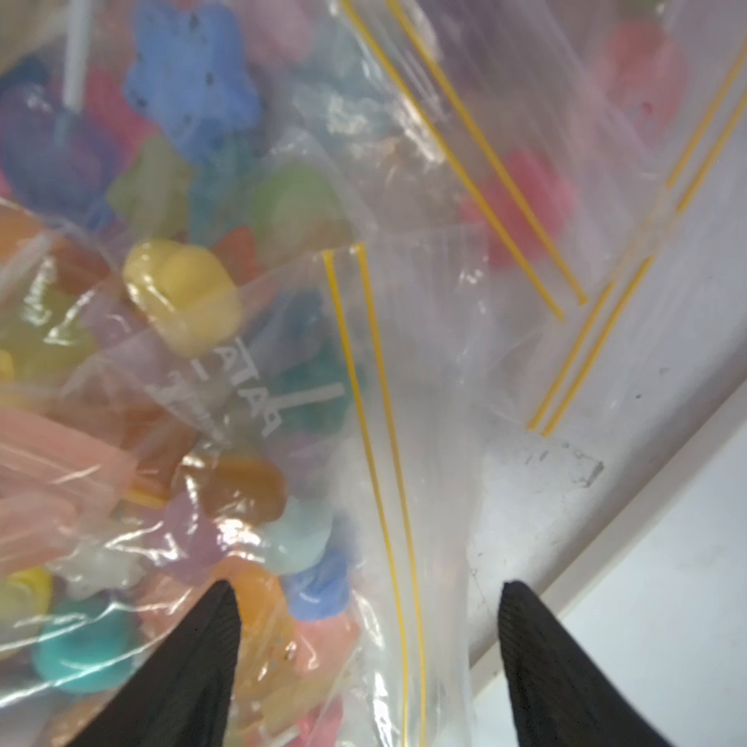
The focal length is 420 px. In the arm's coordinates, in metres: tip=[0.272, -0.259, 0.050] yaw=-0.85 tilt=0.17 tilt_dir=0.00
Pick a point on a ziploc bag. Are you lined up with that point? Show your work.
Ziploc bag: pixel (17, 527)
Going straight down, the gripper lands at: (368, 533)
Offset right in the image ≈ -0.071 m
Offset up in the image ≈ 0.024 m
Image right, in the arm's axes = (cos(yaw), sin(yaw)) = (cos(-0.85), sin(-0.85)) = (0.660, -0.751)
Image up, in the arm's axes = (-sin(yaw), cos(yaw)) = (0.751, 0.660)
Move = offset right × image right + offset up × image up = -0.071 × (0.660, -0.751) + 0.024 × (0.751, 0.660) = (-0.029, 0.069) m
Goal = tip + move = (0.272, -0.259) + (-0.029, 0.069) = (0.243, -0.190) m
Length of the move = √((-0.029)² + 0.069²) = 0.075 m
Lined up (within 0.02 m)? 0.075 ≥ 0.02, so no
